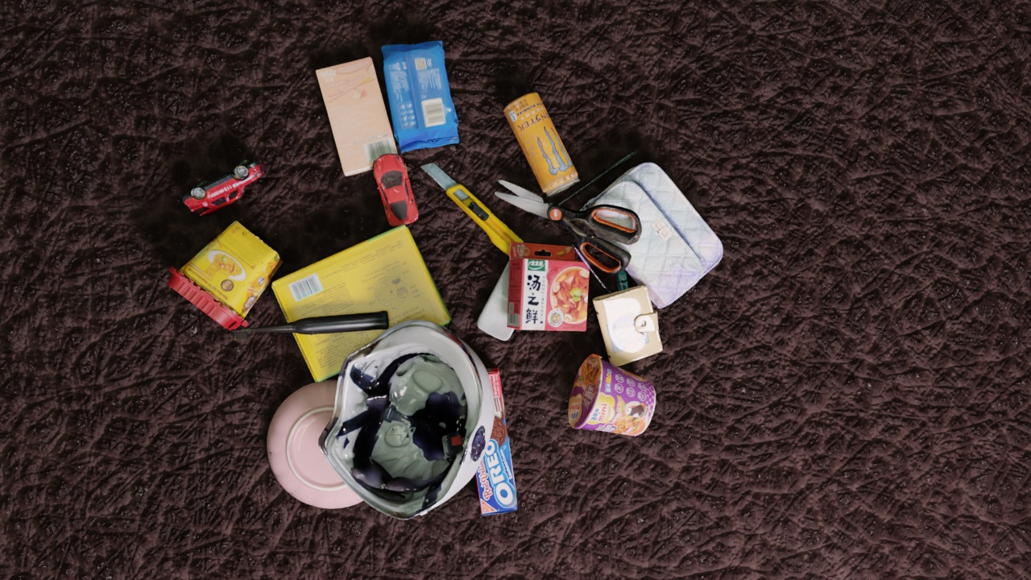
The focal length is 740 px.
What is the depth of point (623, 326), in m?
1.087
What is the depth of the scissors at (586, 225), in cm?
107.8
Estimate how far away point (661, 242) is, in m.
1.055
